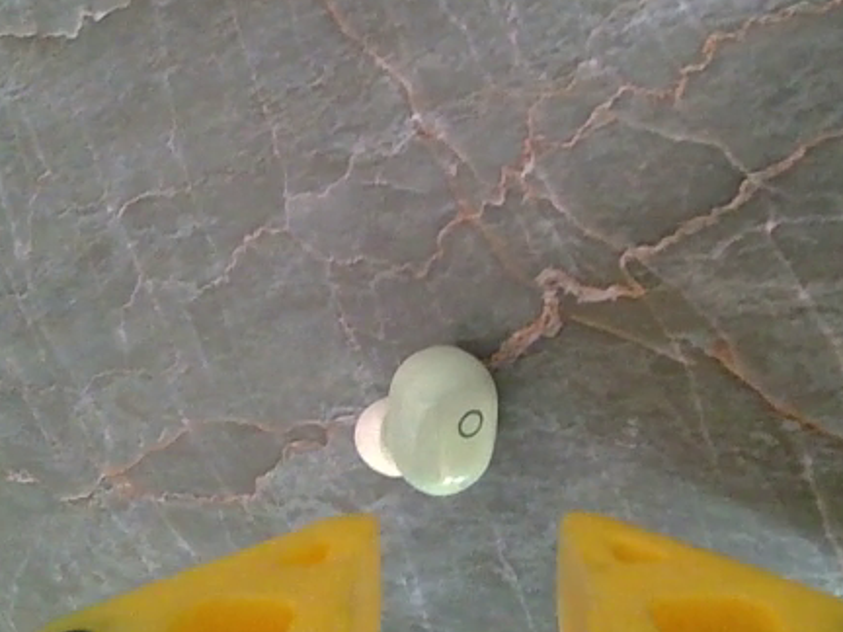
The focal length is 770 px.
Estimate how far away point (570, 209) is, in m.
0.099
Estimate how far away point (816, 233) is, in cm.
8.5
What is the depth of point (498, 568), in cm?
12.4
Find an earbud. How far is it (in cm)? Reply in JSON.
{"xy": [430, 434], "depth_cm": 10.6}
